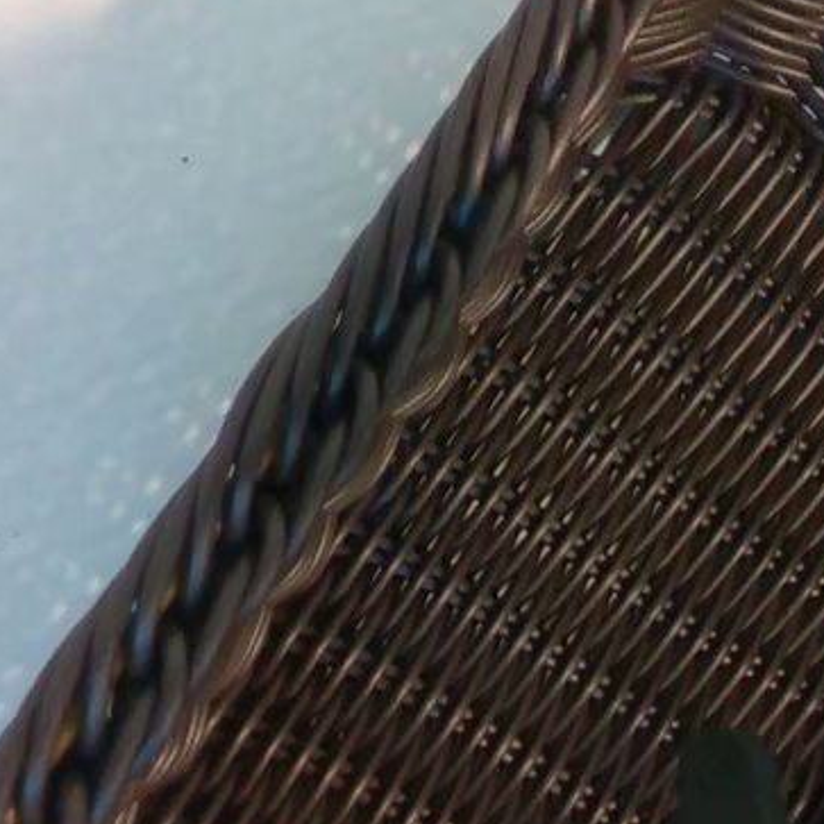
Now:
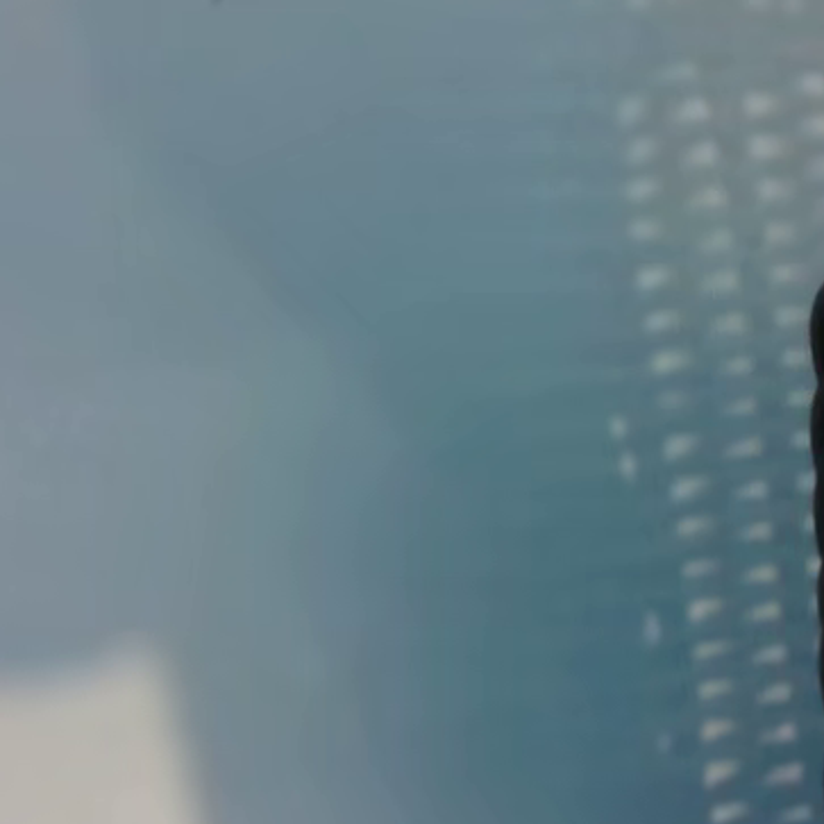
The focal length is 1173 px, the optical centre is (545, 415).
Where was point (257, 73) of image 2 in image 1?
[169, 219]
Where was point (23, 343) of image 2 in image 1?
[63, 399]
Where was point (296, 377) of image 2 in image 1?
[223, 391]
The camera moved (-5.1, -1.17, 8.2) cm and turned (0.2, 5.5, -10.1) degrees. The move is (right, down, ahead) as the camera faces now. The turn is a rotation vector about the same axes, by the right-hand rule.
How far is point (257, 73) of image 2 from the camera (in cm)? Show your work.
Match in image 1: (169, 219)
Lens distortion: small
Without the rotation = (169, 219) rotated by (-0.2, -5.5, 10.1) degrees = (83, 141)
Disparity in x = 83 - 257 = -174 px
Pixels from centre = 83 - 545 = -462 px
Depth = (focal length * move right - pixels from centre * move ahead) / disparity = (1173 * (-5.1) - (-462) * 8.2) / (-174) = (-5982.3 - (-3788.4)) / (-174) = -2193.9 / (-174) = 12.6 cm
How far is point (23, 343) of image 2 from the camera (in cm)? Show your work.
Match in image 1: (63, 399)
Lens distortion: small
Without the rotation = (63, 399) rotated by (-0.2, -5.5, 10.1) degrees = (-63, 304)
Disparity in x = -63 - 23 = -86 px
Pixels from centre = -63 - 545 = -608 px
Depth = (focal length * move right - pixels from centre * move ahead) / disparity = (1173 * (-5.1) - (-608) * 8.2) / (-86) = (-5982.3 - (-4985.6)) / (-86) = -996.7 / (-86) = 11.6 cm
